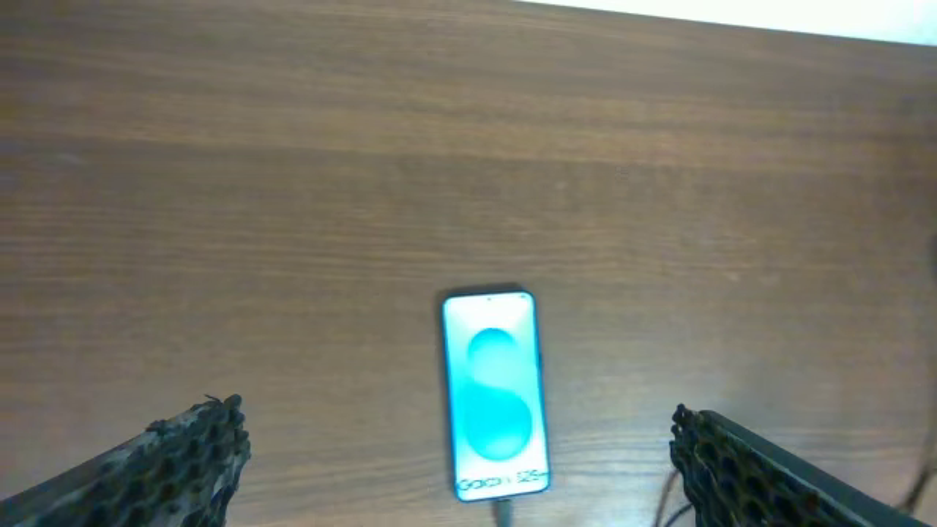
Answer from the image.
Before I do anything, I need to know how wide the phone located at 489,319 is.
around 7.4 cm
What is the length of the phone located at 489,319 at its widest or tallest, whichever is longer?
around 15.7 cm
Please report the distance between the lens and the phone located at 489,319.
around 37.9 cm
